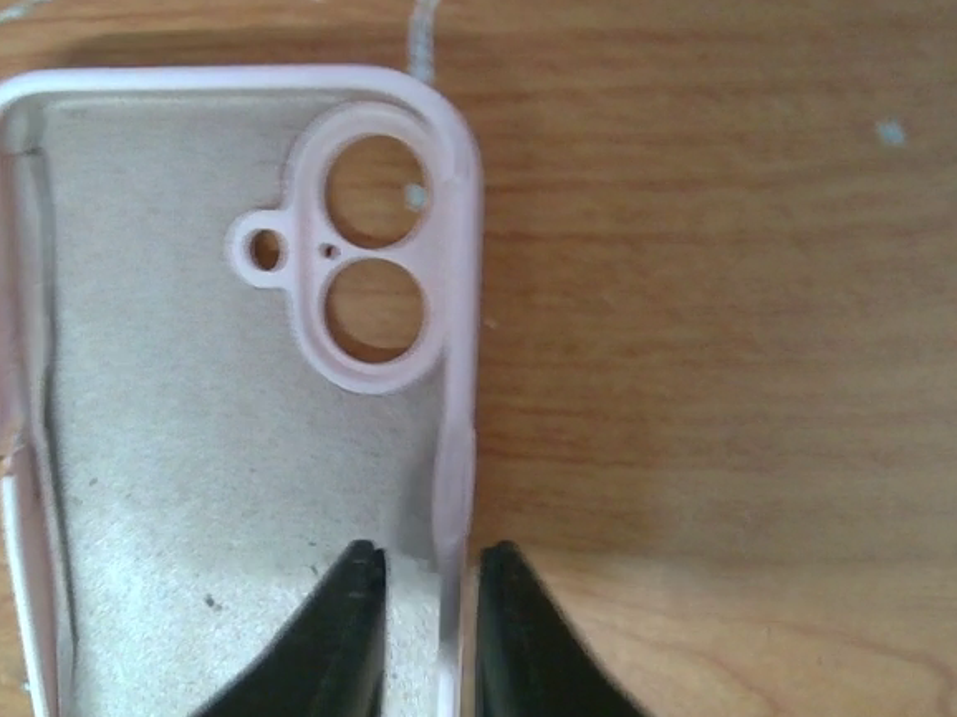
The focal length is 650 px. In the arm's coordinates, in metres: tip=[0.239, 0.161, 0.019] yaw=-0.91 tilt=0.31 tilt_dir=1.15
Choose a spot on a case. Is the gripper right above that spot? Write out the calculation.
Case: pixel (179, 418)
Where the gripper would land: (445, 531)
Gap right in the image ≈ -0.045 m
Gap up in the image ≈ 0.019 m
Image right, in the arm's axes = (cos(yaw), sin(yaw)) = (cos(-0.91), sin(-0.91)) = (0.614, -0.790)
Image up, in the arm's axes = (-sin(yaw), cos(yaw)) = (0.790, 0.614)
Move = gap right × image right + gap up × image up = -0.045 × (0.614, -0.790) + 0.019 × (0.790, 0.614) = (-0.013, 0.047) m
Goal = tip + move = (0.239, 0.161) + (-0.013, 0.047) = (0.226, 0.208) m
Length of the move = √((-0.013)² + 0.047²) = 0.049 m
Lined up (within 0.02 m)? 0.049 ≥ 0.02, so no
